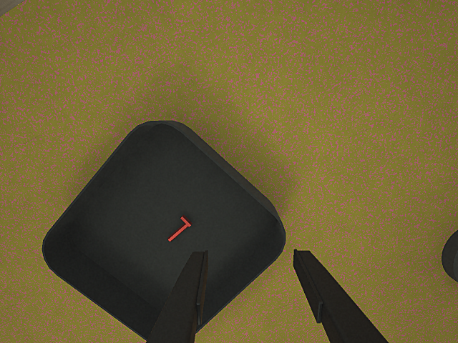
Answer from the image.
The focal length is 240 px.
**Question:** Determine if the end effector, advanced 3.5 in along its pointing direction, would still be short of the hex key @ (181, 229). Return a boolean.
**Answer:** true

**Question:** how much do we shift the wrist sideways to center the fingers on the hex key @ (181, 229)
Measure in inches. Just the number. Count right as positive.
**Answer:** -2.7

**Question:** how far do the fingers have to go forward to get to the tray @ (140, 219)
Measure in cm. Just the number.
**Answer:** 18.0

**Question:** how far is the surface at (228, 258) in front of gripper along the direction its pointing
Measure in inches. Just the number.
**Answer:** 6.9

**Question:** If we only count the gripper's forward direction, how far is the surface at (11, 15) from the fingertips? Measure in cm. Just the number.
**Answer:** 19.4

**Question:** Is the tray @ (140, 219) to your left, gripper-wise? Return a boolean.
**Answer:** true

